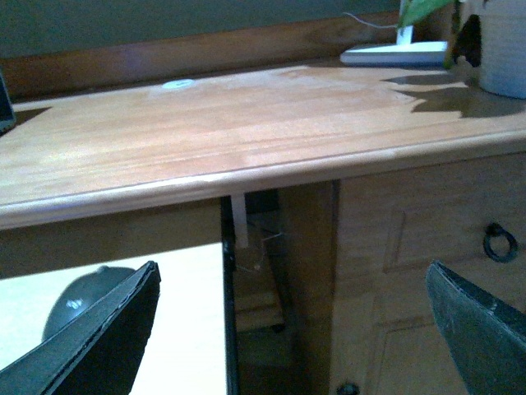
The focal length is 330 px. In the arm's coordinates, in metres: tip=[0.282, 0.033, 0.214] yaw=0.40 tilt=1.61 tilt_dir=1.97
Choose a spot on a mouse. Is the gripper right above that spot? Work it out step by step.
Mouse: pixel (80, 300)
Going straight down, the gripper lands at: (301, 390)
Offset right in the image ≈ -0.153 m
Offset up in the image ≈ 0.097 m
Image right, in the arm's axes = (cos(yaw), sin(yaw)) = (cos(0.40), sin(0.40)) = (0.921, 0.389)
Image up, in the arm's axes = (-sin(yaw), cos(yaw)) = (-0.389, 0.921)
Move = offset right · image right + offset up · image up = -0.153 · (0.921, 0.389) + 0.097 · (-0.389, 0.921) = (-0.179, 0.030) m
Goal = tip + move = (0.282, 0.033) + (-0.179, 0.030) = (0.103, 0.063) m
Distance to move = √((-0.179)² + 0.030²) = 0.181 m
Lined up (within 0.02 m)? 0.181 ≥ 0.02, so no
